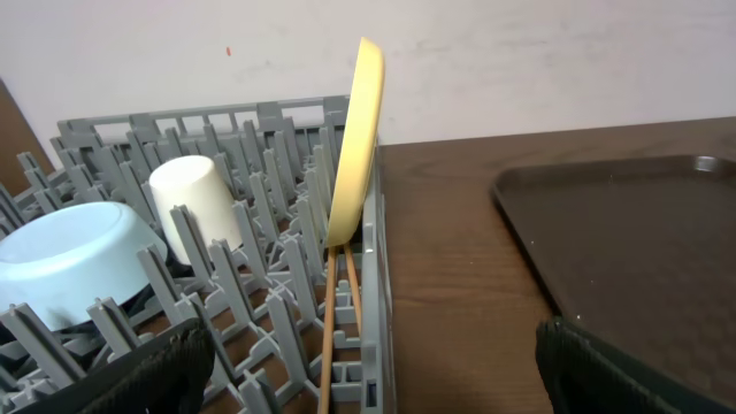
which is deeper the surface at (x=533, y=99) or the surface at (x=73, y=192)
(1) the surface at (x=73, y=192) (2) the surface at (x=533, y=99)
2
